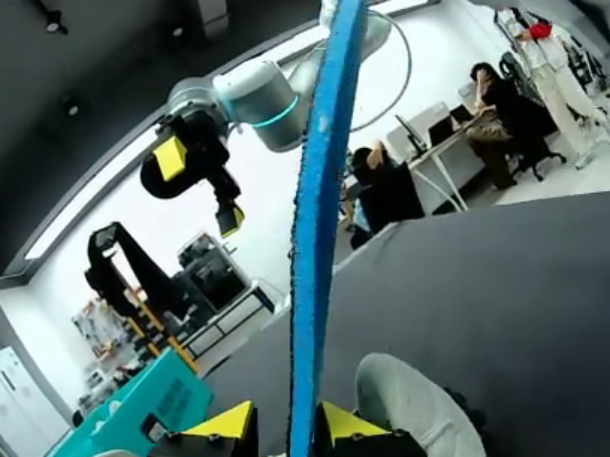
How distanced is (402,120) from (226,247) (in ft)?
7.378

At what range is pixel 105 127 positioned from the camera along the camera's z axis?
2.581 meters

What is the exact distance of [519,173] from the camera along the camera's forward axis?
2.839 metres

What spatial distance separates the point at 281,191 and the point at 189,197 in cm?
93.8

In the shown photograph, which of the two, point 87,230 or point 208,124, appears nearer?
point 208,124

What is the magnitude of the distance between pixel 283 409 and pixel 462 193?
3.762m

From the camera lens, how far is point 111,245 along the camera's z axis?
6.939 feet

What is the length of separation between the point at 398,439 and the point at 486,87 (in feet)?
10.822

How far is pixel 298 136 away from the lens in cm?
54.0

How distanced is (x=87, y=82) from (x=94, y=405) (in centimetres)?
328.9

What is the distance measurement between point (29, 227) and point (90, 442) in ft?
11.279

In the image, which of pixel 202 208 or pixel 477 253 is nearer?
pixel 477 253

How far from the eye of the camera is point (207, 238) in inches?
105.62

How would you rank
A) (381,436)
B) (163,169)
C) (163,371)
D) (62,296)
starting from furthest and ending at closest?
(62,296), (163,371), (163,169), (381,436)

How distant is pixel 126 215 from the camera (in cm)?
293.5

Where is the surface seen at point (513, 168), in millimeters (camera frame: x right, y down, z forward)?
(2278, -766, 2895)

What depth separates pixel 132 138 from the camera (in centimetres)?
258.8

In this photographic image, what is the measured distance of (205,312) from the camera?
2.564 meters

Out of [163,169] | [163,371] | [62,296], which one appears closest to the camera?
[163,169]

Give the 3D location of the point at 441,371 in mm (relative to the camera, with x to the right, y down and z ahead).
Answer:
(124, 121, 239)

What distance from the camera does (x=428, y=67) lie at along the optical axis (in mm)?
3530

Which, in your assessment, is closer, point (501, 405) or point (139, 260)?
point (501, 405)

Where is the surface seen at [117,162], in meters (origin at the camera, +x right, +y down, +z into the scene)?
(-1.763, -0.711, 2.606)
